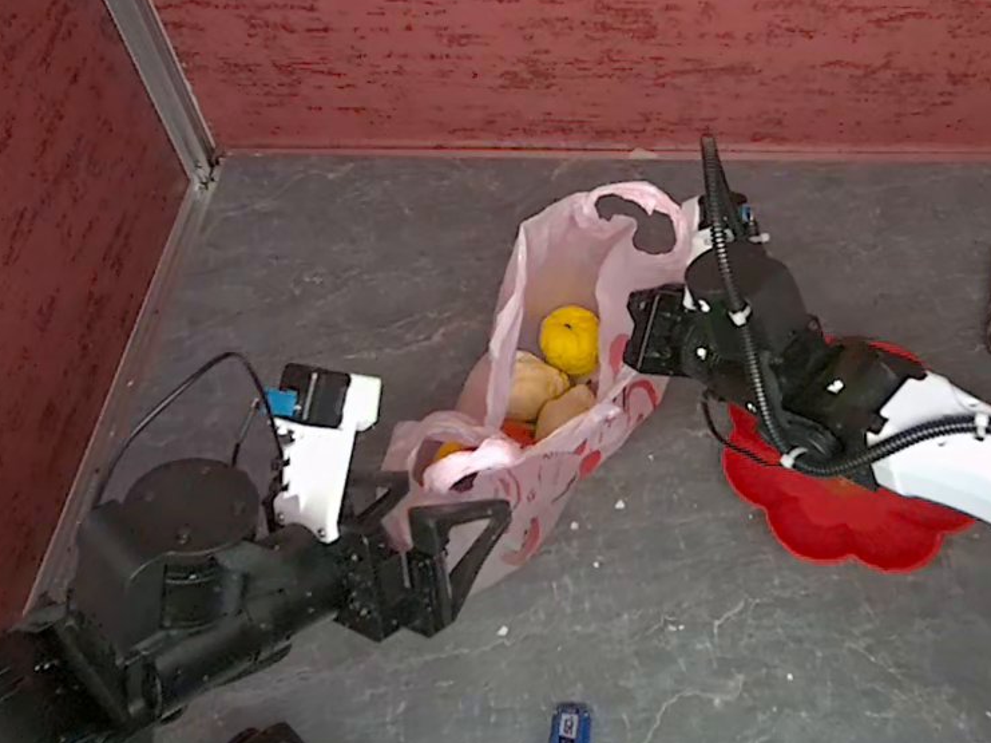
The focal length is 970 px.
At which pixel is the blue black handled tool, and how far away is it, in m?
(573, 723), 0.781 m
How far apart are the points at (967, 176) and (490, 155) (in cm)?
61.1
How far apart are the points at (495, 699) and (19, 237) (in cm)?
60.8
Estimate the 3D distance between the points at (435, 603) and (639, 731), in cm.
38.0
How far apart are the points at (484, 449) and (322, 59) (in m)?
0.732
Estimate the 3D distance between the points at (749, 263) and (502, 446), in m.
0.195
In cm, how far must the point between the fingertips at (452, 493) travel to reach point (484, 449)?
5.9
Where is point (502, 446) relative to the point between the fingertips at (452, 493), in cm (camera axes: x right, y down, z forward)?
3.6, -3.7, -3.5
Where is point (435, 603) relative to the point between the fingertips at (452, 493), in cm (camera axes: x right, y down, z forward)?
0.8, 3.4, -9.8
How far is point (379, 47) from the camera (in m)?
1.140
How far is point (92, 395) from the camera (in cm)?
104.2
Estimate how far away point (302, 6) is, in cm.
109.9
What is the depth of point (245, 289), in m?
1.107
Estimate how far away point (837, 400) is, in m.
0.601
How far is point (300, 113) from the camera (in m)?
1.224
